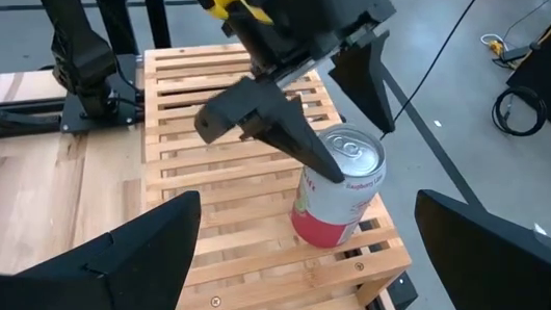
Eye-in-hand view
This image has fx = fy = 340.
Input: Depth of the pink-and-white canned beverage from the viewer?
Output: Depth: 287mm.
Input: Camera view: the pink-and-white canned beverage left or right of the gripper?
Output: Looks like right.
